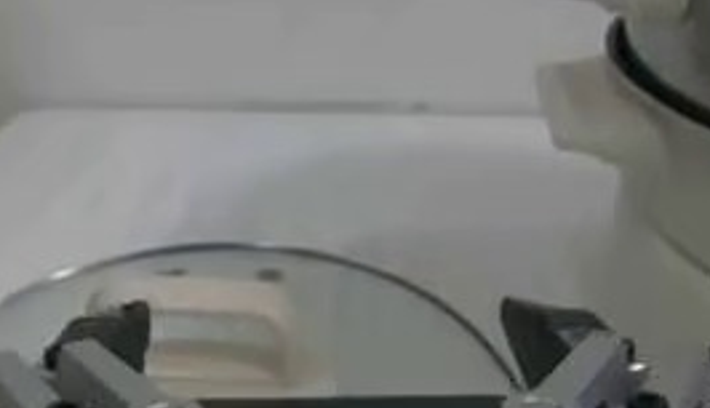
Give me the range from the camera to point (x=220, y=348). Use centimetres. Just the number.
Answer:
35.9
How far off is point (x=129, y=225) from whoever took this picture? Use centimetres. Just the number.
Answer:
53.8
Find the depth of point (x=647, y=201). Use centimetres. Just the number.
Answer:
35.1
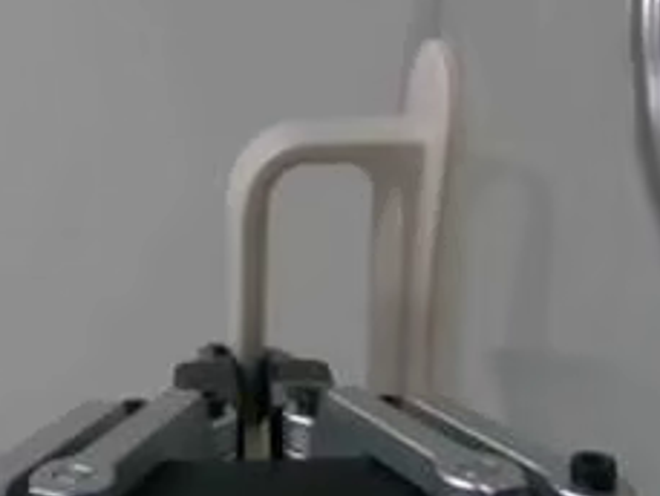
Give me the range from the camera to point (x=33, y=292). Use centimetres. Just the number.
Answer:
59.1
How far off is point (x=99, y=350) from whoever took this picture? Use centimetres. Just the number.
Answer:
60.5
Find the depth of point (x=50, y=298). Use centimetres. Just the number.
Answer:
59.2
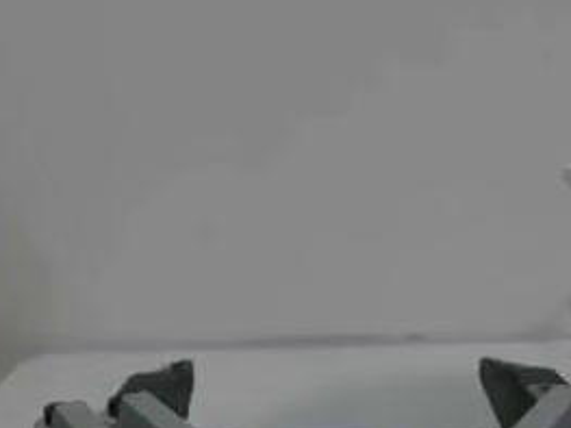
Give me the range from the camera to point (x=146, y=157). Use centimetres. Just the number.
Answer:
58.7
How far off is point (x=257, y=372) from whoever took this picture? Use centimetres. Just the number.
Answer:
55.9
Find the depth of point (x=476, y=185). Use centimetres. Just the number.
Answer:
57.4
